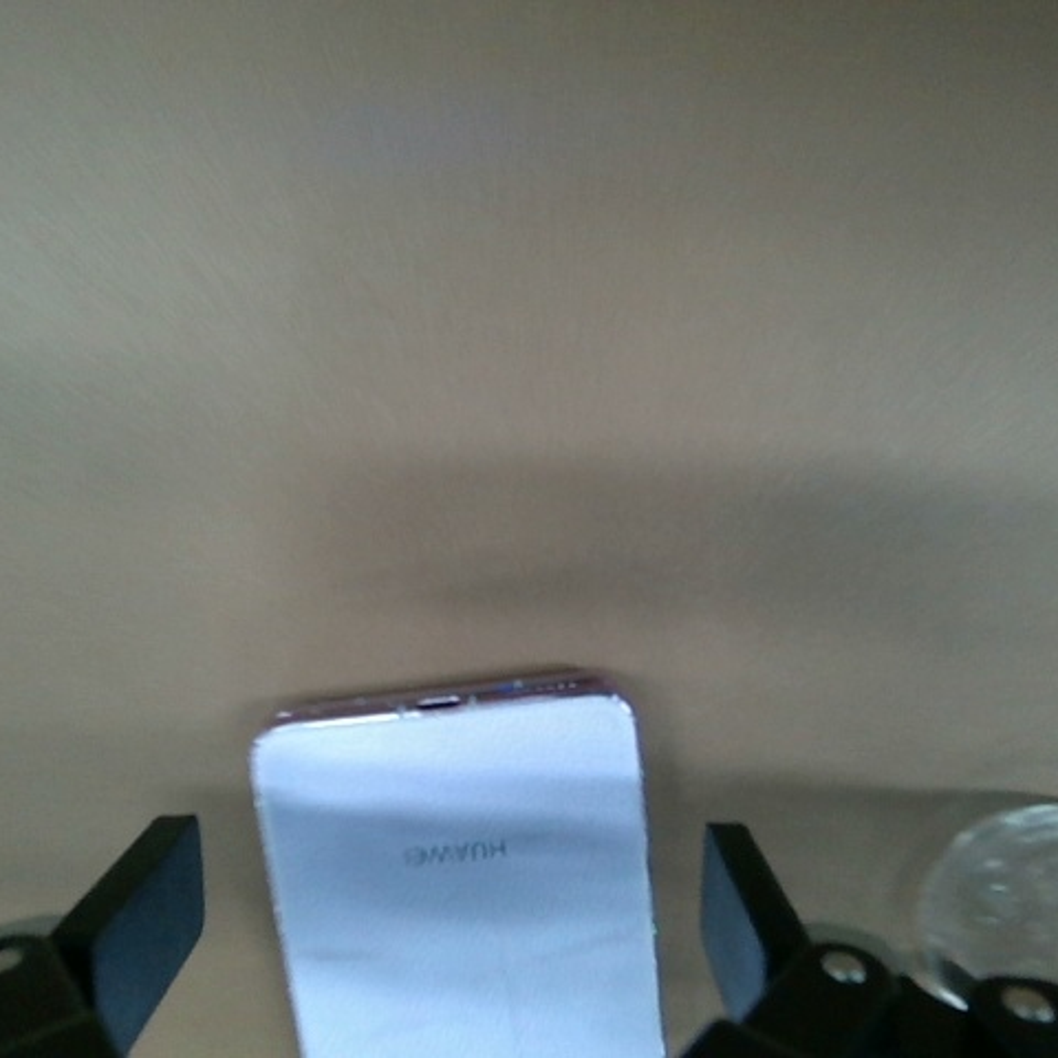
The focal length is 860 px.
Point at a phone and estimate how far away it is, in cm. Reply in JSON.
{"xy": [455, 832], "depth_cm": 17.2}
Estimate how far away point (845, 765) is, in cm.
18.8
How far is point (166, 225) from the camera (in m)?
0.16
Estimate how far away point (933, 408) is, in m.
0.18
